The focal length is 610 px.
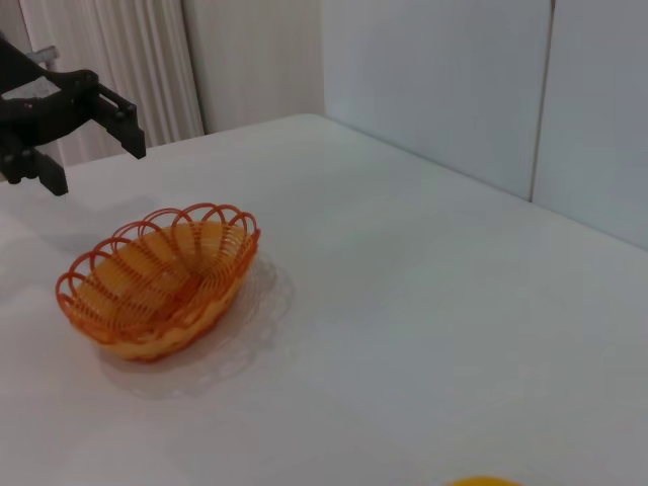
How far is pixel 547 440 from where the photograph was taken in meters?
0.337

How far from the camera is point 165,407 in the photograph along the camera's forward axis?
379 mm

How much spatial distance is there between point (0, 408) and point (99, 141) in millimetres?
1445

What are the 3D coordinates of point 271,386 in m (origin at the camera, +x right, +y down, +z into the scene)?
(-0.037, 0.090, 0.390)

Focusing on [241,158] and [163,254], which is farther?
[241,158]

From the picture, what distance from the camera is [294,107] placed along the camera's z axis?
139.3 cm

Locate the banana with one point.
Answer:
[485, 482]

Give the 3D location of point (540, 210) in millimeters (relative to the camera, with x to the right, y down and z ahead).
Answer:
(200, -32, 587)

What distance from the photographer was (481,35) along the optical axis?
1.963 feet

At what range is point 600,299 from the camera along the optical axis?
1.487 ft

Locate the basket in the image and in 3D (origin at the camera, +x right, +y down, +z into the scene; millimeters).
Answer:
[162,273], at (-135, 24, 496)

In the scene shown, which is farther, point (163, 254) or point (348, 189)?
point (348, 189)

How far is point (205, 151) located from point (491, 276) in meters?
0.455

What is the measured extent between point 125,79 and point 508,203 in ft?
4.523

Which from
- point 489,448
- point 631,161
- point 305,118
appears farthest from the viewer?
point 305,118

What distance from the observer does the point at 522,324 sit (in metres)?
0.431

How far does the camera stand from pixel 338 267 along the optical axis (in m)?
0.516

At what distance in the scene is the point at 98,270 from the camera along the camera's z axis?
18.52 inches

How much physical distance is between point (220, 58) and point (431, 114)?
111.6 centimetres
